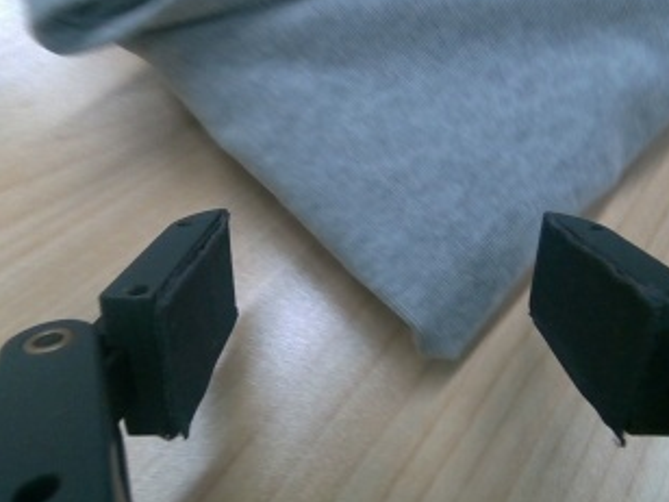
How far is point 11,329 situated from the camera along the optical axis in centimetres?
11.8

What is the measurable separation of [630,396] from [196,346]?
0.071 metres

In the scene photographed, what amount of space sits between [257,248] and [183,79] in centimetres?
5.2

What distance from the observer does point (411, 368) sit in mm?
116

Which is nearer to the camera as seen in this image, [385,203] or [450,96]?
[385,203]

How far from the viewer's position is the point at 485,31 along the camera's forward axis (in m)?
0.147

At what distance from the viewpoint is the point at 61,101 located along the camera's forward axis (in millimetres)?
153

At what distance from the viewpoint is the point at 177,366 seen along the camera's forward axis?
0.074 m

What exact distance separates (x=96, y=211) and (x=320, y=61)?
76 millimetres

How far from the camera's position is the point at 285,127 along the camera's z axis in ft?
0.416

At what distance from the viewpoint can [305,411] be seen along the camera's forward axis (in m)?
0.111

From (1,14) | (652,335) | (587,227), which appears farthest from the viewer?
(1,14)

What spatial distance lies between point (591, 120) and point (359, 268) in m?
0.091

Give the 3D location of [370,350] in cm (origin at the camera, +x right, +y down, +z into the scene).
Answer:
(0.9, 2.5, 11.8)

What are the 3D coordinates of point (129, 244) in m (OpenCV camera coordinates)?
(-0.056, -0.002, 0.130)

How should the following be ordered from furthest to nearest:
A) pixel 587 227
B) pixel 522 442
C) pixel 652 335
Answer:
pixel 522 442 > pixel 587 227 > pixel 652 335

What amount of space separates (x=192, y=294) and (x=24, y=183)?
9.2 centimetres

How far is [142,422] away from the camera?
0.244 ft

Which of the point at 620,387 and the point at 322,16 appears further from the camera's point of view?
the point at 322,16

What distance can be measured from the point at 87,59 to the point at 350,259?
12.2cm

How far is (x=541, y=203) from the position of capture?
12.4cm

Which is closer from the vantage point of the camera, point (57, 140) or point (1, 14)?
point (57, 140)

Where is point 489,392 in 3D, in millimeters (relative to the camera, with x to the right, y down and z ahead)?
(38, 35, 114)
